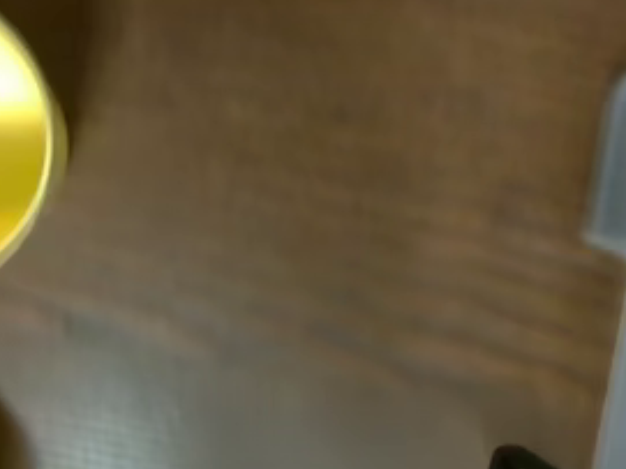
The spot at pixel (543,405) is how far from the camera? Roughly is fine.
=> 31 cm.
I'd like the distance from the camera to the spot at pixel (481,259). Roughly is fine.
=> 30 cm.
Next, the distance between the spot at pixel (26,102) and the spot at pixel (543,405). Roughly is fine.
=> 23 cm.
